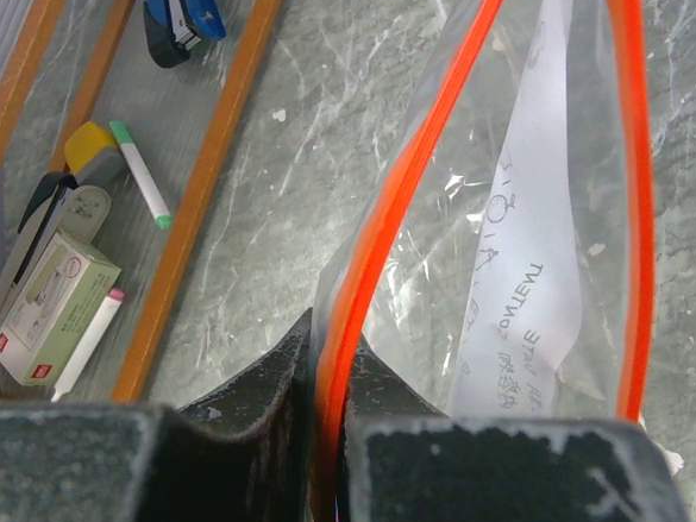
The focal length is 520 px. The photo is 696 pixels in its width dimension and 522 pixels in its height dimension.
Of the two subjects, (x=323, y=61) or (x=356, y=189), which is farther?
(x=323, y=61)

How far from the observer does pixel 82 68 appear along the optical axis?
52.2 cm

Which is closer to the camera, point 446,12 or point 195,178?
point 446,12

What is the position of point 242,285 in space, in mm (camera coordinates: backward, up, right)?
(-401, -19, -82)

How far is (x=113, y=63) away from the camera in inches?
19.17

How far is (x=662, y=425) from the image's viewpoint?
28.3cm

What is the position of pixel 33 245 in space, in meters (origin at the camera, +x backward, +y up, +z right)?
(-0.432, 0.013, -0.266)

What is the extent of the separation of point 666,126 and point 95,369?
0.45 m

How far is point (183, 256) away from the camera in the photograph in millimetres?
403

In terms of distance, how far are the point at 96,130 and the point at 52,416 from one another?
47.2 centimetres

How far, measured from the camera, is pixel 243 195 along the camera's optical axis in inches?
16.46

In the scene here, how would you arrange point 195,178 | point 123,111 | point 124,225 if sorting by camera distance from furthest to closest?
point 123,111
point 124,225
point 195,178

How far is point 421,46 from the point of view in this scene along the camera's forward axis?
385 mm

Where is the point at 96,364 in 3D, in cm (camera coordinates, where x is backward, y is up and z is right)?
(-41.8, -8.4, -20.5)

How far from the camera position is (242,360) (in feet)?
1.27

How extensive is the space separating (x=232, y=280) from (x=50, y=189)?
18.4 centimetres

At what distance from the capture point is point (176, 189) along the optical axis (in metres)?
0.42

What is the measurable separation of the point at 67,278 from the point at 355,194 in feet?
0.76

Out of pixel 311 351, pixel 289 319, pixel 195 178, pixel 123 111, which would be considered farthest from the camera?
pixel 123 111

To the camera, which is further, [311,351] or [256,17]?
[256,17]

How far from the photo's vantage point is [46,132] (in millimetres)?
523

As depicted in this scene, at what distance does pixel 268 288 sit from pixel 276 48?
0.678 feet

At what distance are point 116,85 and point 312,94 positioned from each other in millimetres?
205
